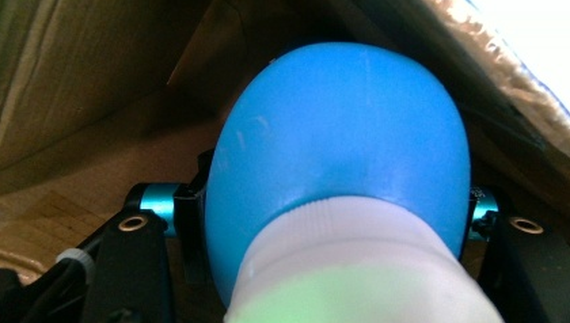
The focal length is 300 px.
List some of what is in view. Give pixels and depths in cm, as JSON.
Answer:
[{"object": "blue bottle", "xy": [344, 141], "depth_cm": 6.6}, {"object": "white cap", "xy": [350, 269], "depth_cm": 4.9}]

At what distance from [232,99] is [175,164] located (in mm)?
90

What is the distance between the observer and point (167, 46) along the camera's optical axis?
0.16 metres

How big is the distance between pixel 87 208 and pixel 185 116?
0.10 m

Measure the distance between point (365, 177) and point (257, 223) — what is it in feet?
0.09

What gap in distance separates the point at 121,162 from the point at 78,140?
1.6 centimetres

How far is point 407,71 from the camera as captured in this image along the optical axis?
69 millimetres

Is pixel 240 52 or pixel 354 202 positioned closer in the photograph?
pixel 354 202

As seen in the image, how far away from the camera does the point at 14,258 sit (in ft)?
0.21

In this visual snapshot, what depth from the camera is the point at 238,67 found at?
0.669 ft

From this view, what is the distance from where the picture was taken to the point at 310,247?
55 mm

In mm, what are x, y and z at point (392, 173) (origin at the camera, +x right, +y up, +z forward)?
(24, -3, 66)

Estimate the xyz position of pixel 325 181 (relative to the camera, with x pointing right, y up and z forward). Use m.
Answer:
(0.009, -0.004, 0.066)

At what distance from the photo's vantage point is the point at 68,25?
6.8 centimetres

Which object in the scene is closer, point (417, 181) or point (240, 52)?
point (417, 181)

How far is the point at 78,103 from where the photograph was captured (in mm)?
94

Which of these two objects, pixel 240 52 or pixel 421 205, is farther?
pixel 240 52

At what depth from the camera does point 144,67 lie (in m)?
0.14
